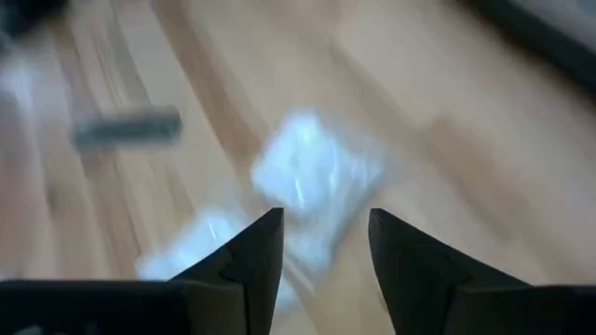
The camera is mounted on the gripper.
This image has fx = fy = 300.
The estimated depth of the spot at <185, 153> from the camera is 27 centimeters.
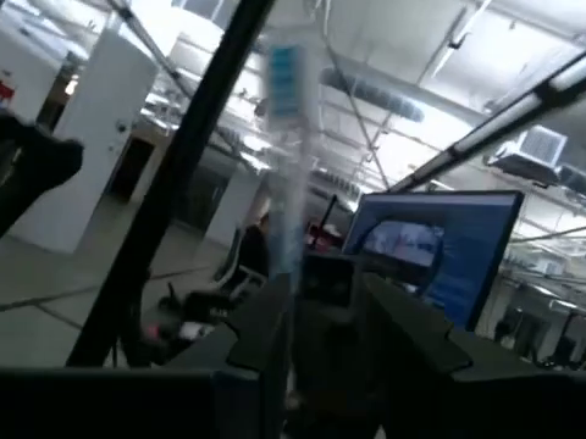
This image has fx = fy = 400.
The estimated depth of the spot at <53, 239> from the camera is 399 centimeters.
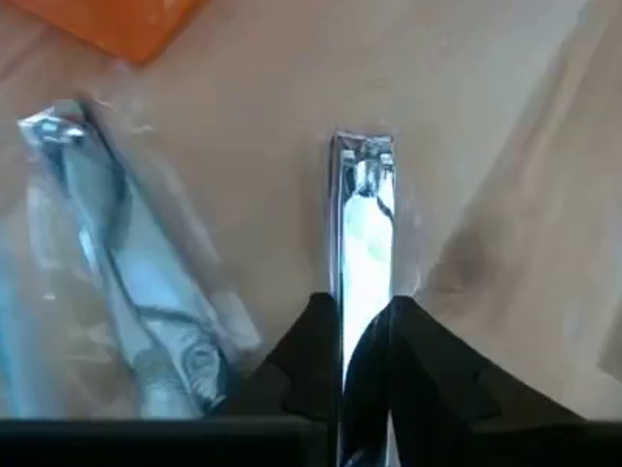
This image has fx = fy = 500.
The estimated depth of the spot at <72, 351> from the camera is 10 centimeters.
